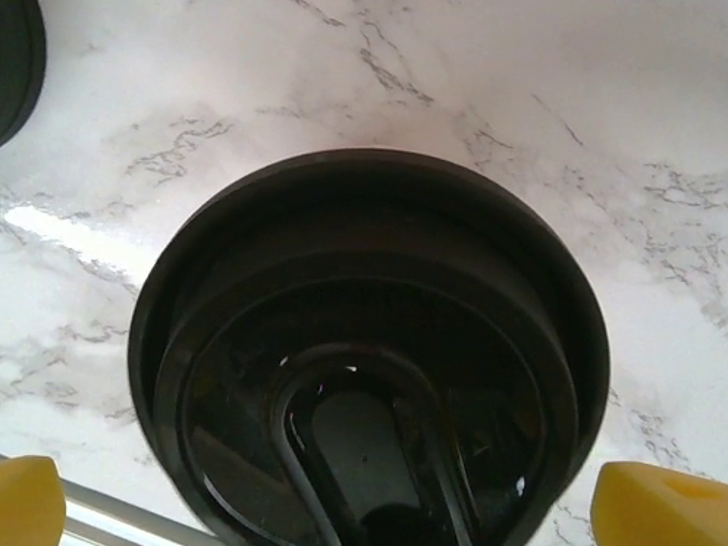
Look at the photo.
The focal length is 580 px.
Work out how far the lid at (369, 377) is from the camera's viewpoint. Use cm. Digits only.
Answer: 9.6
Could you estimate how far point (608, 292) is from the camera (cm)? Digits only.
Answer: 22.0
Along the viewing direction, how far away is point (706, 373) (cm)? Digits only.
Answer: 23.0
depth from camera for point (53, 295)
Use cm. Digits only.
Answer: 22.3
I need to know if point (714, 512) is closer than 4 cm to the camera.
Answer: No.
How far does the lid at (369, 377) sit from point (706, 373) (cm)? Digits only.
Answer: 18.8
